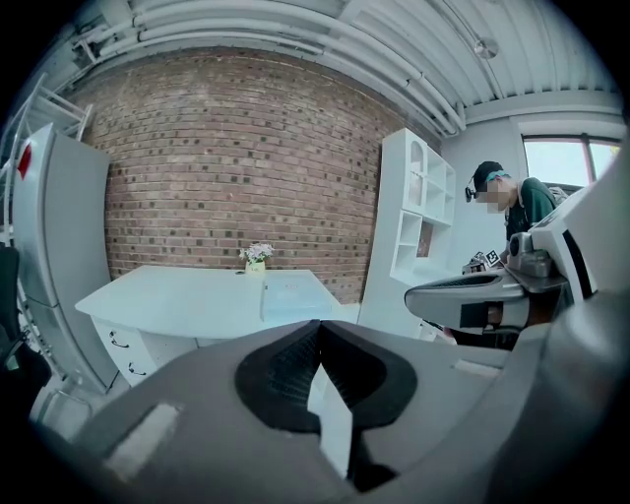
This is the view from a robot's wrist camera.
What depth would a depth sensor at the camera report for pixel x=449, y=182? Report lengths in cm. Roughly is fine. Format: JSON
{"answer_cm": 120}

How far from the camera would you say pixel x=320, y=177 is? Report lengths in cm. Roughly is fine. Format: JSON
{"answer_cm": 100}

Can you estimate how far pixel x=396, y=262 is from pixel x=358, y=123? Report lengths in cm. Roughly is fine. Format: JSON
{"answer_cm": 124}

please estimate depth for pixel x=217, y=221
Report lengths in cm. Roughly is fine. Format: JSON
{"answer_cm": 81}

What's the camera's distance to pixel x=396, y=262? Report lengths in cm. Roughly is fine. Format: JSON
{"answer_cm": 119}

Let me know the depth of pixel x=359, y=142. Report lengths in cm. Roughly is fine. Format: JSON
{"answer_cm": 105}

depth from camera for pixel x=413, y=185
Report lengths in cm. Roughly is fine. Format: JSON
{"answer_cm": 97}

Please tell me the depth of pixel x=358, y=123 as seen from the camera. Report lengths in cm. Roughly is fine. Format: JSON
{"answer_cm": 101}

